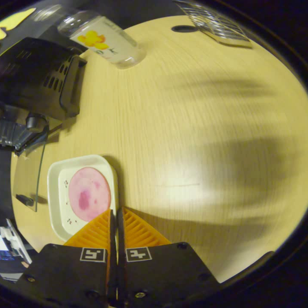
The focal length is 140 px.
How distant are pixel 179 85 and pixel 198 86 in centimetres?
2.2

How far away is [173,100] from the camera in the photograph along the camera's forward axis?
13.4cm

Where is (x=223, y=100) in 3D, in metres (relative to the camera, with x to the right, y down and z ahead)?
(0.073, -0.059, 0.113)

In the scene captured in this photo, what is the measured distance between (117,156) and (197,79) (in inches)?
5.42

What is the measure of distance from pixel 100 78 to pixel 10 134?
0.371 meters

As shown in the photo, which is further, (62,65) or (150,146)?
(62,65)

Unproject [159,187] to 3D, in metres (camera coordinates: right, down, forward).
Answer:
(0.006, 0.036, 0.127)

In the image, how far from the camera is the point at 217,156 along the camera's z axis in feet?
0.367

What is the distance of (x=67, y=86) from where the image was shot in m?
0.172

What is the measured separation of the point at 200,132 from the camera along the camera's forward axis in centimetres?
12.0

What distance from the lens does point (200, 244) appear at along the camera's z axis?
9.9 cm

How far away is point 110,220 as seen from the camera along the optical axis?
0.108m

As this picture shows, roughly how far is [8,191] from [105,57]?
133.8 cm

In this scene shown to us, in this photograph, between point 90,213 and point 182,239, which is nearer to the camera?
point 182,239

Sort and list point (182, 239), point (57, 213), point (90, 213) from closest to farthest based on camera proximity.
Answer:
point (182, 239) → point (90, 213) → point (57, 213)

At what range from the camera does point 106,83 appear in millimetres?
180

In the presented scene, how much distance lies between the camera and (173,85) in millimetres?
136
